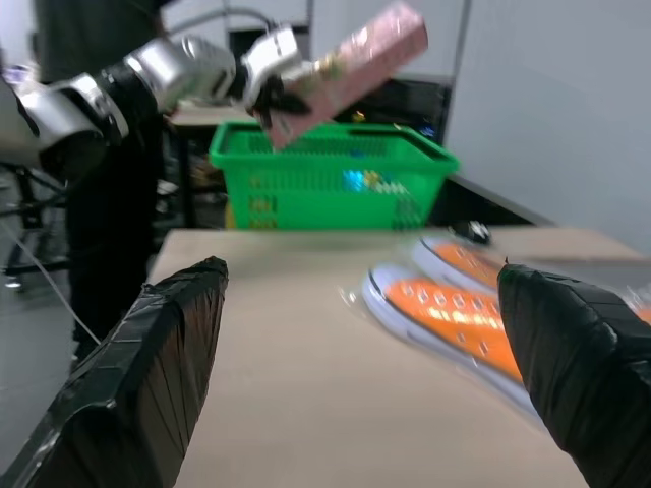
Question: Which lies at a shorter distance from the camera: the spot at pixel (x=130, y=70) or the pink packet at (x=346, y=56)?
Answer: The spot at pixel (x=130, y=70)

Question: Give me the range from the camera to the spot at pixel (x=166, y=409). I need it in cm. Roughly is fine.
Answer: 6 cm

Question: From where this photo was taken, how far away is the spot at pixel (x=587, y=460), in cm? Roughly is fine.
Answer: 7 cm

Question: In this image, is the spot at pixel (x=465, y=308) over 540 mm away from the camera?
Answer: No

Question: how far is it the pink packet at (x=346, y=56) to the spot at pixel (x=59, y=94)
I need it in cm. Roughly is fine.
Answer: 31 cm

